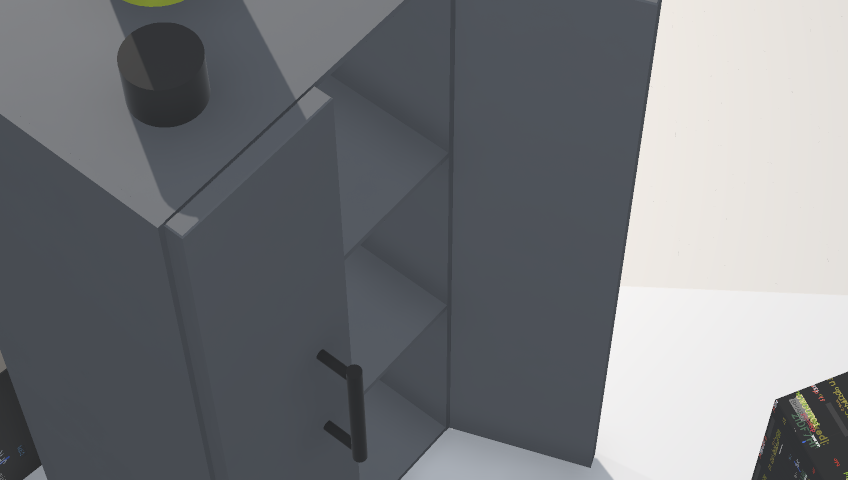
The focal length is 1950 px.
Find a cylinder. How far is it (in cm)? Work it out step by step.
Position in the image: (164, 74)
Edge pixels: (155, 23), (171, 126)
Size in pixels = sqrt((171 - 155)**2 + (126 - 23)**2) = 104 px
Real size ~ 5.8 cm
Depth = focal length * real size / size in pixels = 1950 * 5.8 / 104 = 108.8 cm
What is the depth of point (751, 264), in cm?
249.8
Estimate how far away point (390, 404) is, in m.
1.653
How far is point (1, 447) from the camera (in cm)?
156.2
